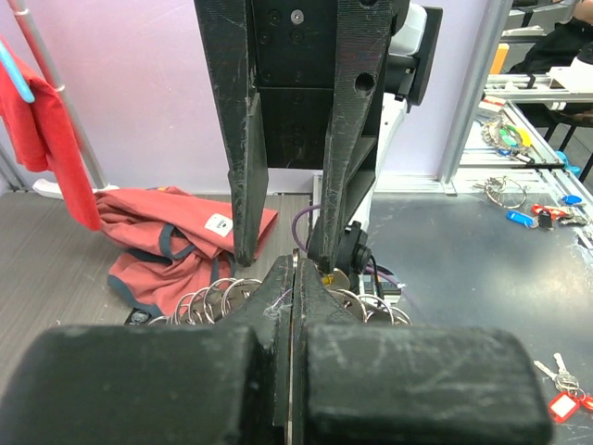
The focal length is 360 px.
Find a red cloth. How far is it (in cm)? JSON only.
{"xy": [38, 125], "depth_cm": 45.1}
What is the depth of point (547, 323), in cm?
54.8
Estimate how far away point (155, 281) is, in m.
0.604
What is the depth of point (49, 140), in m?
0.465
